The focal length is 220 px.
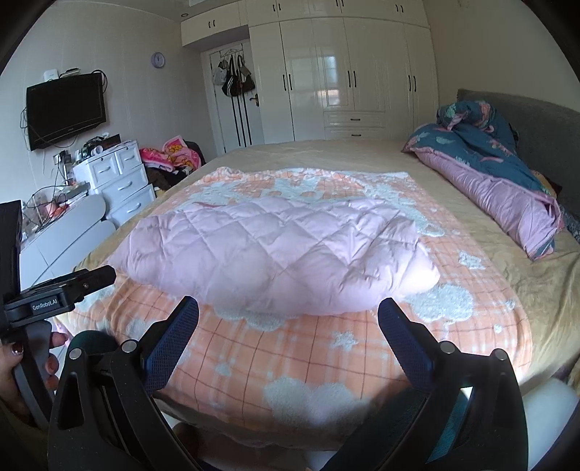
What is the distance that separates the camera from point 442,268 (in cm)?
35.9

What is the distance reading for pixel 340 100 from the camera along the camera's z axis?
7.613 ft

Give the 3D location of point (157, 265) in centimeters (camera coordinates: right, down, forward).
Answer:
(-22.3, 4.7, 32.8)

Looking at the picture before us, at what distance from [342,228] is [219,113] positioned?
3613mm

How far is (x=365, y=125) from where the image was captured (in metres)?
2.440

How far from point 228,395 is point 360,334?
20.6 centimetres

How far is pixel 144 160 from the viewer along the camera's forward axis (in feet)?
5.232

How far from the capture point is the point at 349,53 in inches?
76.05

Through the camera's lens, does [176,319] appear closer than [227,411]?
Yes

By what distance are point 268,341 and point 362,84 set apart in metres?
2.905

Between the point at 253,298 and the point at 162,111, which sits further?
the point at 162,111

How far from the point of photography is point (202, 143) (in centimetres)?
301.4

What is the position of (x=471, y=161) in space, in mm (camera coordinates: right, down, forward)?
(800, -337, 681)

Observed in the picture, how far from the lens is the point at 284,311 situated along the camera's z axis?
0.303m

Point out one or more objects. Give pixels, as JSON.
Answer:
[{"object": "blue floral duvet", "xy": [482, 155]}, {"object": "grey headboard", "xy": [544, 126]}]

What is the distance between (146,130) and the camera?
6.031ft

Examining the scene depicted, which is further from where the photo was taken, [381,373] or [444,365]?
[381,373]

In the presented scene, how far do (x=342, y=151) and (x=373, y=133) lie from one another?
1595mm
